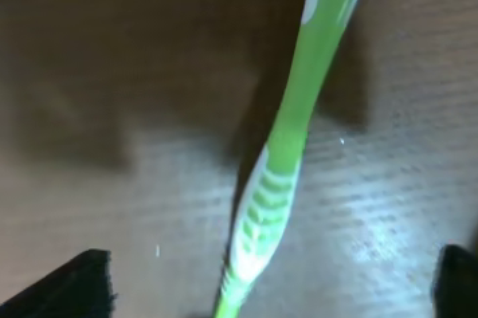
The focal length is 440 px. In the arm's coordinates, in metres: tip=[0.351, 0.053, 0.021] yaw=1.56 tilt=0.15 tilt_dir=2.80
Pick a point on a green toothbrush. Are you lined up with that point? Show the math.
Green toothbrush: pixel (296, 129)
Where the gripper would land: (256, 215)
Gap right in the image ≈ 0.010 m
Gap up in the image ≈ 0.024 m
Image right, in the arm's axes = (cos(yaw), sin(yaw)) = (cos(1.56), sin(1.56)) = (0.011, 1.000)
Image up, in the arm's axes = (-sin(yaw), cos(yaw)) = (-1.000, 0.011)
Move = gap right × image right + gap up × image up = 0.010 × (0.011, 1.000) + 0.024 × (-1.000, 0.011) = (-0.024, 0.010) m
New position = tip + move = (0.351, 0.053) + (-0.024, 0.010) = (0.327, 0.063) m
Distance to move = √((-0.024)² + 0.010²) = 0.026 m
Lined up (within 0.02 m)? 0.026 ≥ 0.02, so no
